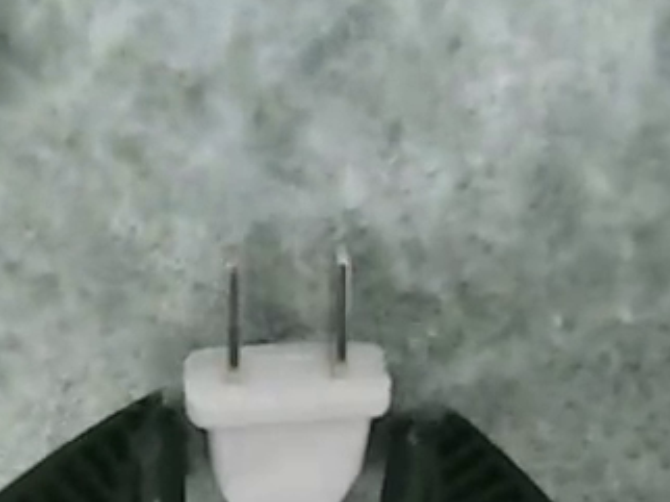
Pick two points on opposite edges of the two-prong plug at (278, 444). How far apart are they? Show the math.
True size ≈ 2.2 cm
Edge pixels: (212, 465), (383, 412)
Size in the image = sqrt((383 - 212)^2 + (465 - 412)^2) = 179 px
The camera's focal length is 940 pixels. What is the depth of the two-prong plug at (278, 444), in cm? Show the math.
Depth = focal length * true size / size in the image = 940 * 2.2 / 179 = 11.6 cm
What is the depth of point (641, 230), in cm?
11.6
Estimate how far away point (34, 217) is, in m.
0.116
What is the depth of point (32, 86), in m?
0.110
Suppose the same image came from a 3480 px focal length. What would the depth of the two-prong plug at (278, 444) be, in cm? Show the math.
Depth = focal length * true size / size in the image = 3480 * 2.2 / 179 = 42.8 cm
